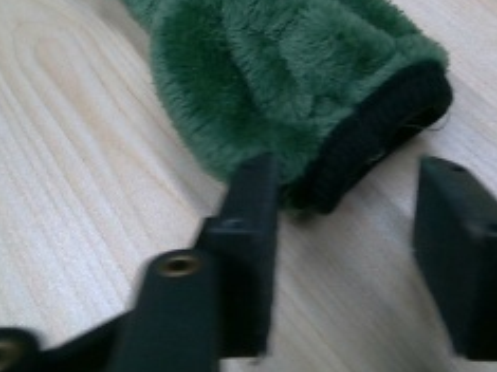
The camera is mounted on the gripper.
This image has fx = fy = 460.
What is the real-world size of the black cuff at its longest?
4.2 centimetres

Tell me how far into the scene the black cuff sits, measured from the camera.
9.5 centimetres

